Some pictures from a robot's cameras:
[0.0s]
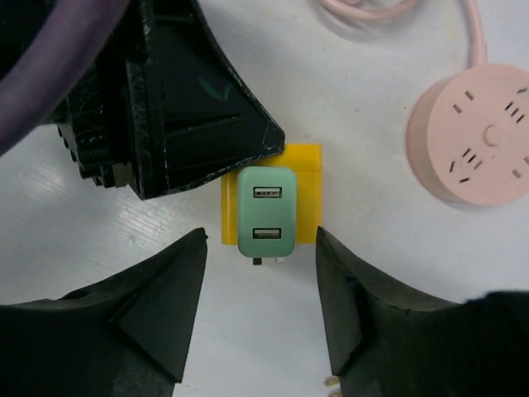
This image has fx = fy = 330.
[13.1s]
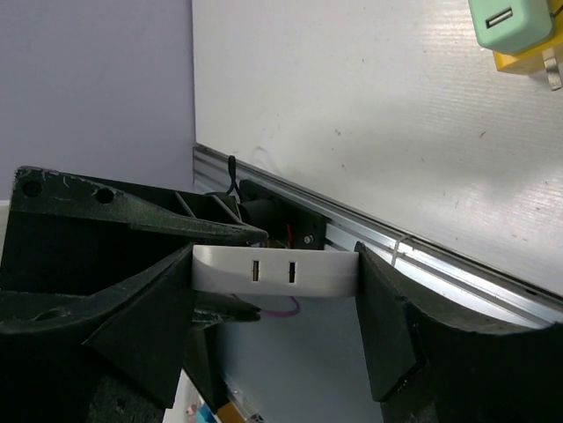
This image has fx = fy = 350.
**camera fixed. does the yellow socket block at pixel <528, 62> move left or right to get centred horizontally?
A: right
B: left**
B

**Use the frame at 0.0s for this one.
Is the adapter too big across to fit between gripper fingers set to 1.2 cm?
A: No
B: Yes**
B

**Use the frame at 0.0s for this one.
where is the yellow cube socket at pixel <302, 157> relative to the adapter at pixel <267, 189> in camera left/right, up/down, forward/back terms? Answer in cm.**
Right: 1.9 cm; up: 1.9 cm; forward: 4.2 cm

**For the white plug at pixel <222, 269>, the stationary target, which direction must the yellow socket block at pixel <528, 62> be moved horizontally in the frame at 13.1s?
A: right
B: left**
B

